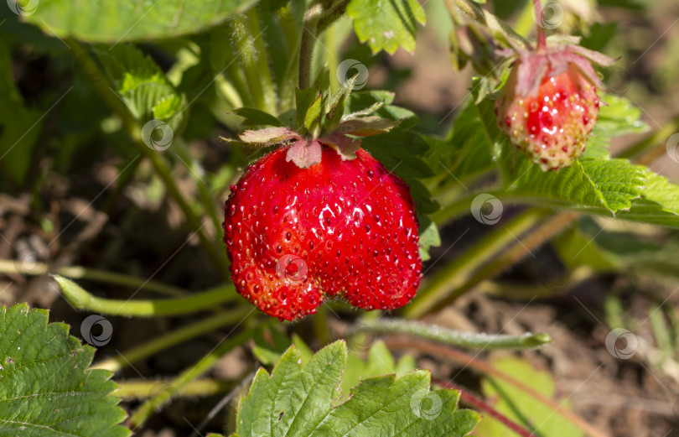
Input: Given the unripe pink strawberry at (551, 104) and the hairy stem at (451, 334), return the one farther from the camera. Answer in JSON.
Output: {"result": "hairy stem"}
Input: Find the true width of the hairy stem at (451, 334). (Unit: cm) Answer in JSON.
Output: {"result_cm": 0.4}
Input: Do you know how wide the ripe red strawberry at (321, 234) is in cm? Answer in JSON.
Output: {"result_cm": 4.2}
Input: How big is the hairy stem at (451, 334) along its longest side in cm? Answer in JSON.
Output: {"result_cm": 5.2}
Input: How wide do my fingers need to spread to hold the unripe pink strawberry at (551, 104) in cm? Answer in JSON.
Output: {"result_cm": 2.5}
